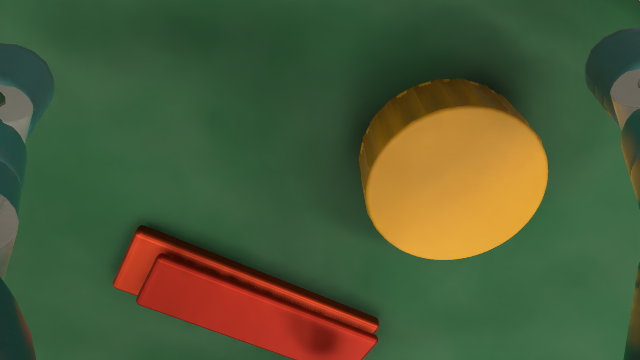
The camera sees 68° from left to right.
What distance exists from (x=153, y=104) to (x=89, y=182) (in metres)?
0.038

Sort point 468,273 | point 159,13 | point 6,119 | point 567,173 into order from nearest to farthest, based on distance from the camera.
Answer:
point 6,119 → point 159,13 → point 567,173 → point 468,273

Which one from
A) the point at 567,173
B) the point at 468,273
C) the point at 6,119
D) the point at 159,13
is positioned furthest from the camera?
the point at 468,273

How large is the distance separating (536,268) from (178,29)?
0.496ft

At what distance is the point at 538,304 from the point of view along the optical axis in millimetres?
192

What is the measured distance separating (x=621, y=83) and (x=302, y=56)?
0.263ft

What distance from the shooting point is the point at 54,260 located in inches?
6.97

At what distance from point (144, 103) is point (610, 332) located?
20.3 centimetres

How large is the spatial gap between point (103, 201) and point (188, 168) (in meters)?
0.033

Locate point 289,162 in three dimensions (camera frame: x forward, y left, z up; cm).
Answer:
(15.7, 1.0, 0.6)

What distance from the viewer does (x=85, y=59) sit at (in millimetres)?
139

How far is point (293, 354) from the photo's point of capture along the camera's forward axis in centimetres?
18.8

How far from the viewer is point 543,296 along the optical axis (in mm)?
189

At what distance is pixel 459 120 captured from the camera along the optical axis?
0.414 ft

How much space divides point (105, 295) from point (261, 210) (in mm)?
74

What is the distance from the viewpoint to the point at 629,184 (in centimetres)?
16.3

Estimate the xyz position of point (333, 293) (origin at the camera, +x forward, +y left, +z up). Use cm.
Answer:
(18.7, -0.5, -4.4)

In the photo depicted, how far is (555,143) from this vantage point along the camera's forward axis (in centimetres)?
15.5

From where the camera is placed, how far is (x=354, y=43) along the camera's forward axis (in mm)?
138

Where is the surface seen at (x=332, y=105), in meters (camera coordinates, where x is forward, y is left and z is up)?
(0.147, -0.004, 0.023)

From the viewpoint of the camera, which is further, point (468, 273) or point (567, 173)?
point (468, 273)

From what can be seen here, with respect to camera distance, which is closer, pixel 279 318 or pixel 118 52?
pixel 118 52

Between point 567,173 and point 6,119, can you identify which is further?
point 567,173
